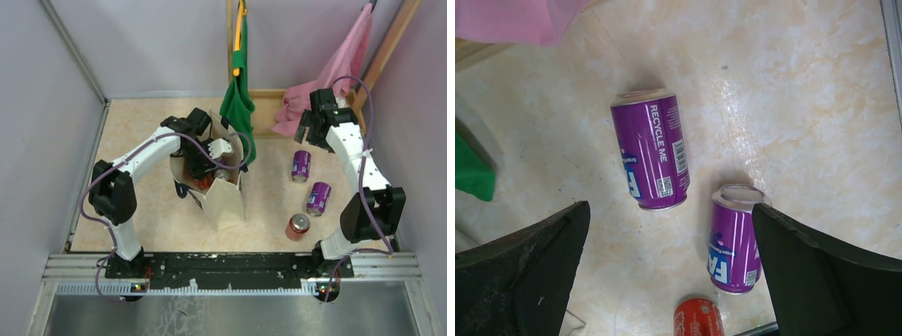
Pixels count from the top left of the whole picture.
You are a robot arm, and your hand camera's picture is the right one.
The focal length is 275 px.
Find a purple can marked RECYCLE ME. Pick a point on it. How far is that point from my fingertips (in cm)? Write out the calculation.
Where the fingertips would meet: pixel (671, 207), depth ≈ 14.9 cm
Purple can marked RECYCLE ME: pixel (651, 150), depth ≈ 24.9 cm
Forward = object depth - fingertip depth = 24.9 - 14.9 = 10.0 cm
Right of the fingertips ≈ -2.1 cm
Down from the fingertips ≈ -3.8 cm
Straight-line distance = √(forward² + right² + down²) = √(10.0² + (-2.1)² + (-3.8)²) = 10.9 cm
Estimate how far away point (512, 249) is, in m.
0.083
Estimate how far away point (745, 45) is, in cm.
28.6
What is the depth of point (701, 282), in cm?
37.3
